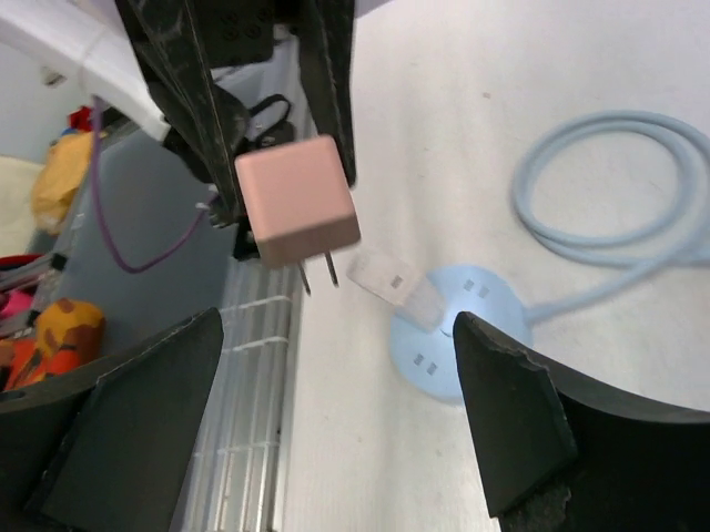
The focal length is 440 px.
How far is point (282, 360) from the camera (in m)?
0.425
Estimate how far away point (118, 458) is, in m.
0.085
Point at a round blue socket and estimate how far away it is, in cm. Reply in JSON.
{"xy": [423, 355], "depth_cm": 31.6}
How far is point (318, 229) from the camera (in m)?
0.168
